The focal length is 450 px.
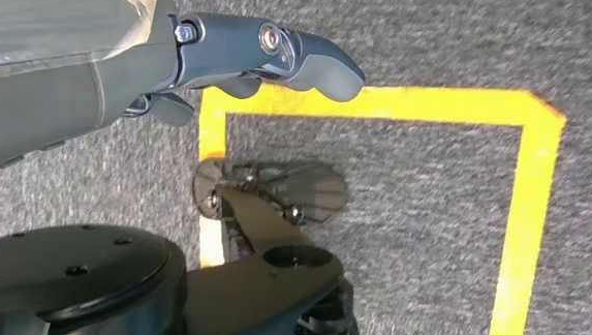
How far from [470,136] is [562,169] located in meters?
0.094

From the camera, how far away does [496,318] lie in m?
0.515

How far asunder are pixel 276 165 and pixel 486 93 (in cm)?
22.6

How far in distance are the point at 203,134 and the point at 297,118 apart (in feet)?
0.371

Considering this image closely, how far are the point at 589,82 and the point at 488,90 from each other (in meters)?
0.087

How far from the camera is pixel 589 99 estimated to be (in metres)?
0.457

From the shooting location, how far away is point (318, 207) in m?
0.505

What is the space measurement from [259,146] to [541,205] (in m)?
0.303

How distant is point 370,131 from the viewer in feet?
1.617

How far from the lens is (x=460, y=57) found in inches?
18.32

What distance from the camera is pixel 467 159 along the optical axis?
1.590 ft

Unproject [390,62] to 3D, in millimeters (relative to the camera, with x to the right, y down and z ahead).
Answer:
(94, -106, 475)

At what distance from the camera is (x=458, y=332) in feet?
1.723

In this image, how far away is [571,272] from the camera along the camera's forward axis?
0.493 meters

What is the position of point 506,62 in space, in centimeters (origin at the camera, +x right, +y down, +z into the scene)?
(20.2, -10.0, 46.0)

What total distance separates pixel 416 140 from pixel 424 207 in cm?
7.5

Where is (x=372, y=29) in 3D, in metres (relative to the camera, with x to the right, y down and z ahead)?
(0.075, -0.138, 0.471)

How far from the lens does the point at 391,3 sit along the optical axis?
0.464 meters
